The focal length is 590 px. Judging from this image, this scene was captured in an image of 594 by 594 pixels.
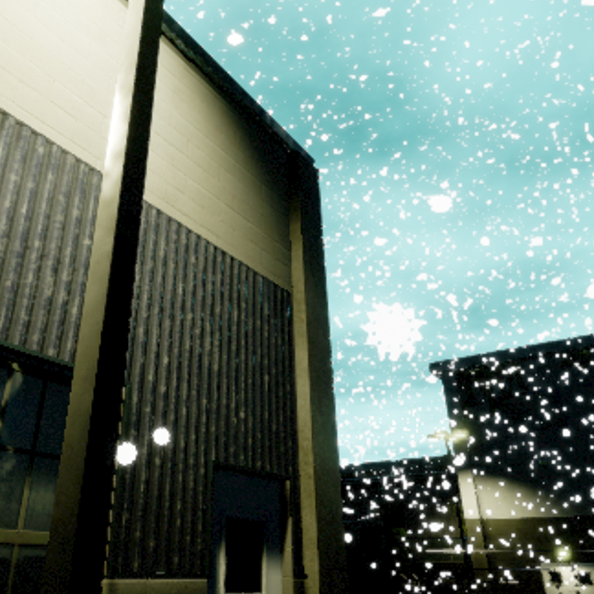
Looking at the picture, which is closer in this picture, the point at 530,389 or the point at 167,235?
the point at 167,235

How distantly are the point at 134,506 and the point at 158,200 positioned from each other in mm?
3068

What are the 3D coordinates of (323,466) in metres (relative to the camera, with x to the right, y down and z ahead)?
(0.27, 2.06, 7.63)

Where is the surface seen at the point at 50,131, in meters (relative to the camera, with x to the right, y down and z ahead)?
(-2.29, -1.54, 5.07)

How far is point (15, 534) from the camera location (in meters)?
4.21

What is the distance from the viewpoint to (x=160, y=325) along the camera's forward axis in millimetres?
5822

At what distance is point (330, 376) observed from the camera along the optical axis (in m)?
8.40

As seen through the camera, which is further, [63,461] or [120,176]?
[120,176]

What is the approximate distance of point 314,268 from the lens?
28.8 ft

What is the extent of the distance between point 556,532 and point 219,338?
39.7 m

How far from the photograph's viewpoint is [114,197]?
10.1 ft

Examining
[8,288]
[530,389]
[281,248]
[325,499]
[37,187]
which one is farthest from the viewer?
[530,389]

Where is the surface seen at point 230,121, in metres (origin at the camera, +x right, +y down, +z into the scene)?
(-0.98, -2.50, 8.02)

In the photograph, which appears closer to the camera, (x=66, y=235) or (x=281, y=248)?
(x=66, y=235)

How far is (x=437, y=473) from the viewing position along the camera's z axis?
5314 centimetres

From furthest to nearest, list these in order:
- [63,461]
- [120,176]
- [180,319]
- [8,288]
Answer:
[180,319] > [8,288] > [120,176] > [63,461]

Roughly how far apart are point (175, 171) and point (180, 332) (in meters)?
1.92

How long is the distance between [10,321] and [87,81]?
8.97ft

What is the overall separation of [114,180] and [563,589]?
142 ft

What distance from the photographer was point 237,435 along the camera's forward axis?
6.54 metres

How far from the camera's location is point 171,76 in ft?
23.0

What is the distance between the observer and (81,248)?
5114 mm

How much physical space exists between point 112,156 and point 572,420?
43.3 meters
